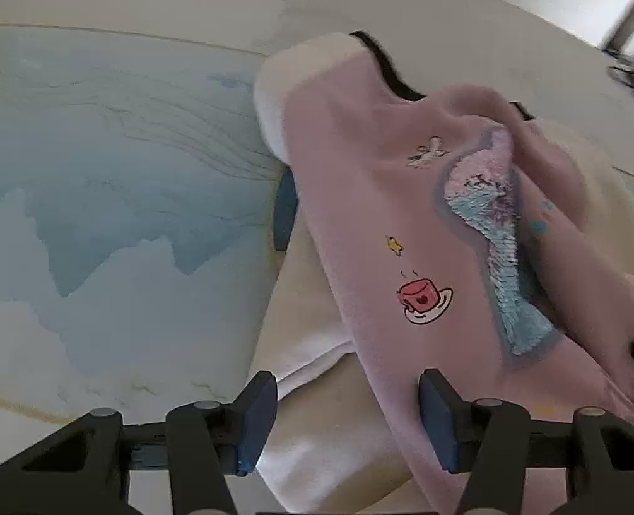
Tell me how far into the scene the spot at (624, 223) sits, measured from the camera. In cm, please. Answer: That's 29.0 cm.
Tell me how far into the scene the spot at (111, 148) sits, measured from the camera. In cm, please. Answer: That's 24.7 cm.
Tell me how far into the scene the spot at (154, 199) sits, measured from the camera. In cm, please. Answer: That's 23.8 cm.
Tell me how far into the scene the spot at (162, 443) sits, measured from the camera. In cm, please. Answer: That's 8.6 cm.
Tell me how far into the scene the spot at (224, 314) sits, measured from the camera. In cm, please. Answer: That's 21.5 cm.
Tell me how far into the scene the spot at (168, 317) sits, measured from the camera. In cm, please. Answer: That's 20.8 cm.
